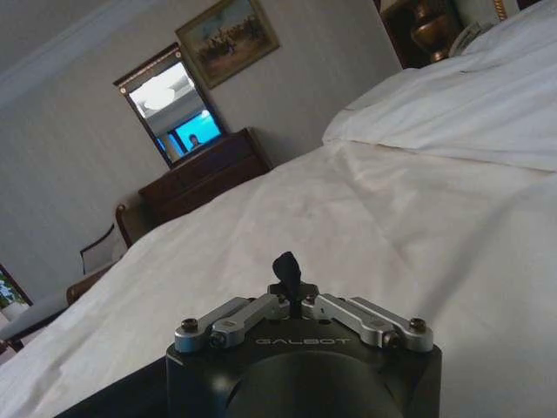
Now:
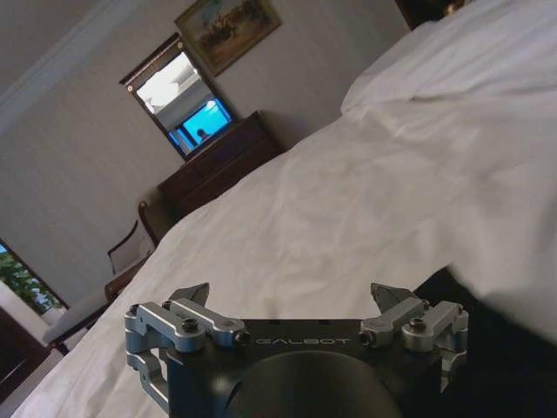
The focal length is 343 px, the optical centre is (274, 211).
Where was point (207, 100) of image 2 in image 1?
[201, 109]
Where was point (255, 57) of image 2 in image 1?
[251, 76]
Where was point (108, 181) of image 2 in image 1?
[90, 179]
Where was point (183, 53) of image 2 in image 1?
[180, 63]
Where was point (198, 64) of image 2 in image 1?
[194, 76]
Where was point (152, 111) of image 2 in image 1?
[143, 115]
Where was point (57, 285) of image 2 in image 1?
[23, 279]
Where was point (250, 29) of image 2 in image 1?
[249, 47]
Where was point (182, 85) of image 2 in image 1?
[178, 92]
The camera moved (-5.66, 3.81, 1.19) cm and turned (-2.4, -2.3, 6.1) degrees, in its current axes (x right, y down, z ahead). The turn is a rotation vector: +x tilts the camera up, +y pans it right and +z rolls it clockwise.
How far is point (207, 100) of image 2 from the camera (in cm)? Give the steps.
Match in image 1: (201, 109)
Lens distortion: small
With the camera's turn undone = (201, 109) rotated by (2.4, 2.3, -6.1) degrees = (203, 102)
Parallax in x = 203 - 207 = -4 px, too small to triangulate
Depth ~ 335.8 cm
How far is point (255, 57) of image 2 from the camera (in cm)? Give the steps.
Match in image 1: (251, 76)
Lens distortion: small
With the camera's turn undone = (251, 76) rotated by (2.4, 2.3, -6.1) degrees = (249, 62)
Parallax in x = 249 - 255 = -6 px, too small to triangulate
Depth ~ 325.3 cm
